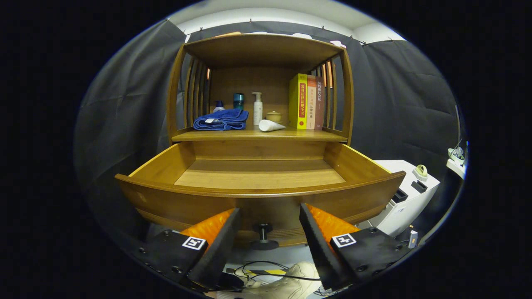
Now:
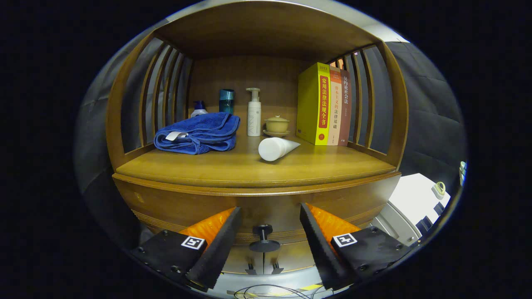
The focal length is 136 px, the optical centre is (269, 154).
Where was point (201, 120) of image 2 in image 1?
[225, 112]
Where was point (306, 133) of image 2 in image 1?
[292, 121]
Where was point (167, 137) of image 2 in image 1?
[206, 121]
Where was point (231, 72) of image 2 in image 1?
[240, 79]
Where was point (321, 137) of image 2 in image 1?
[301, 123]
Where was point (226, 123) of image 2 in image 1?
[240, 114]
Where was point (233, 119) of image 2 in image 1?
[244, 113]
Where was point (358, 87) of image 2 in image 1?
[328, 88]
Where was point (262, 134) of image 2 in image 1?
hidden
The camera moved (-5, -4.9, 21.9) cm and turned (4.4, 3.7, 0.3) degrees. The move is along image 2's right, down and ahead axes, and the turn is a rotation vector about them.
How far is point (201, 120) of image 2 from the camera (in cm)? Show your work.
Same point in image 1: (225, 112)
Lens distortion: too large to triangulate
Estimated depth: about 28.2 cm
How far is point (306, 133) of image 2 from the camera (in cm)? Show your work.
Same point in image 1: (292, 121)
Lens distortion: too large to triangulate
Estimated depth: about 42.4 cm
